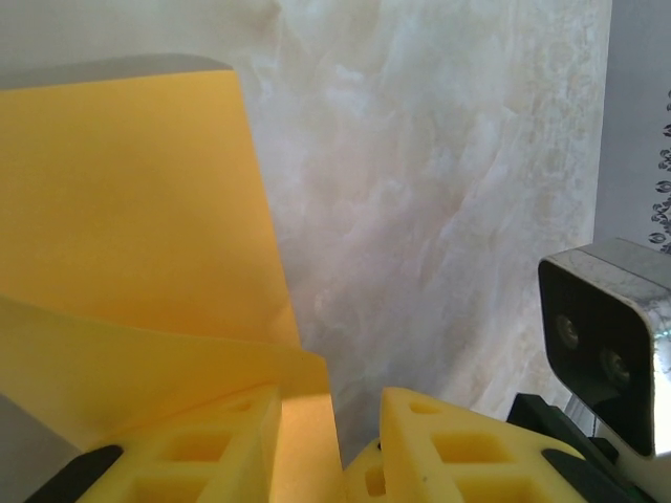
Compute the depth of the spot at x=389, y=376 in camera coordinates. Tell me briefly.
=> 16.6 centimetres or so.
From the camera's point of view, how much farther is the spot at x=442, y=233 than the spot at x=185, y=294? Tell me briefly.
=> 9.2 centimetres, approximately.
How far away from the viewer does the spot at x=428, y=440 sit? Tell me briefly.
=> Somewhere near 6.6 centimetres.
